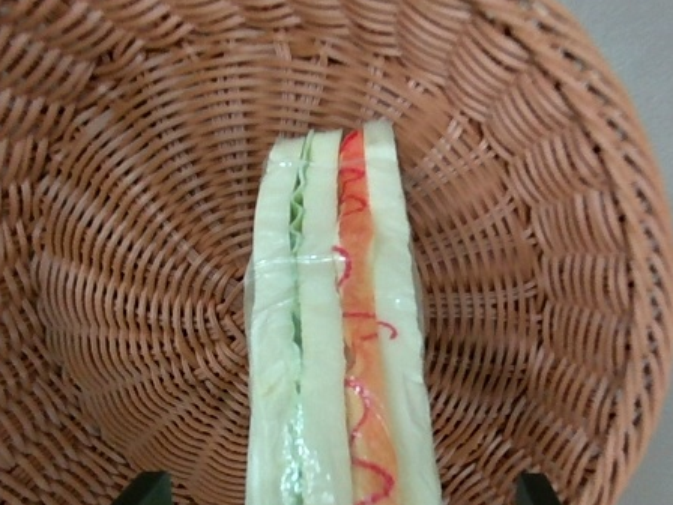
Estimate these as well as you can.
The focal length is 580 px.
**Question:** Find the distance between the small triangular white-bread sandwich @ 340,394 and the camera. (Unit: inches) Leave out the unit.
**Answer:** 6.0

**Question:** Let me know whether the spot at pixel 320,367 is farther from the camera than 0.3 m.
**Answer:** No

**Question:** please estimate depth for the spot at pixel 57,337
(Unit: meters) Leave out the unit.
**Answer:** 0.268

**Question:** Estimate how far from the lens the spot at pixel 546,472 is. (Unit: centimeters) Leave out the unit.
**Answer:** 22.1

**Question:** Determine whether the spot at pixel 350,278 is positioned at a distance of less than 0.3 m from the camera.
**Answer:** Yes

